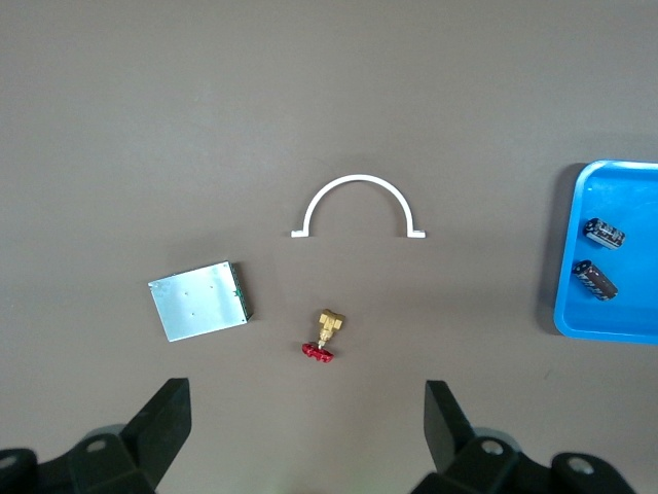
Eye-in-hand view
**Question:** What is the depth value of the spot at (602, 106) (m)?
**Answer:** 0.569 metres

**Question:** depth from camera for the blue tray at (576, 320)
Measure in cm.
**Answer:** 60.5 centimetres

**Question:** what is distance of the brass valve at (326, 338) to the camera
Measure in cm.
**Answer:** 61.6 centimetres

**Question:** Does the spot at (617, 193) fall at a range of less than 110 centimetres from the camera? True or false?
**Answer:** true

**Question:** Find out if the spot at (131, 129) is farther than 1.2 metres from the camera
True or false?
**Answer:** false

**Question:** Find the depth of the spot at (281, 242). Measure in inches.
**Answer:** 24.4 inches

